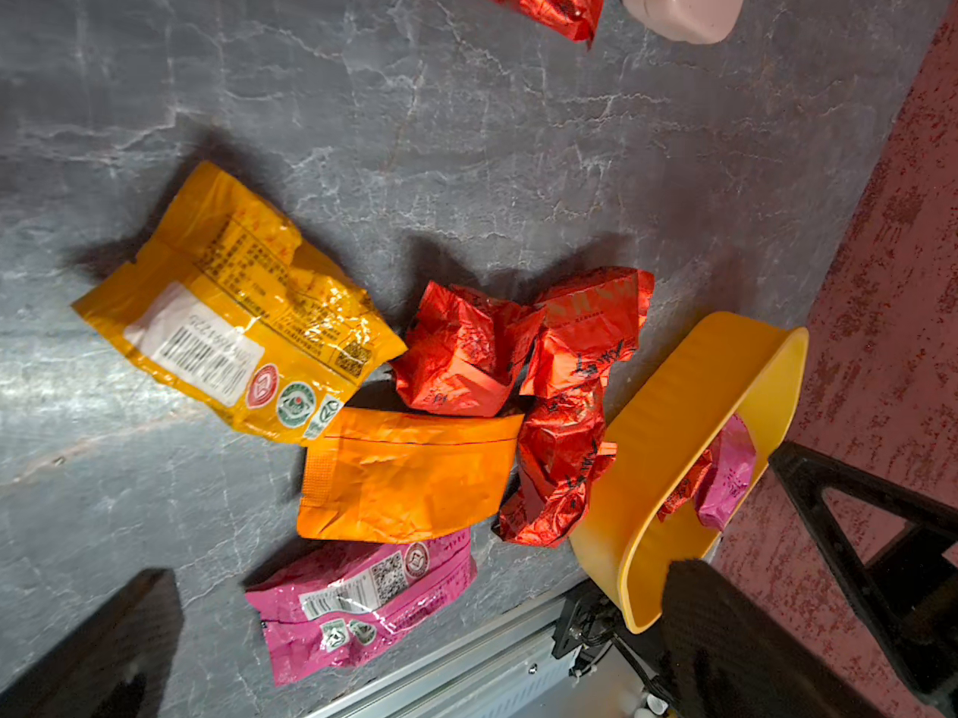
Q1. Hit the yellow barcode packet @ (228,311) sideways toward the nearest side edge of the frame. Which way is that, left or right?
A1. Left.

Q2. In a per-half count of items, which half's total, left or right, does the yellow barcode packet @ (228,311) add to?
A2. Left.

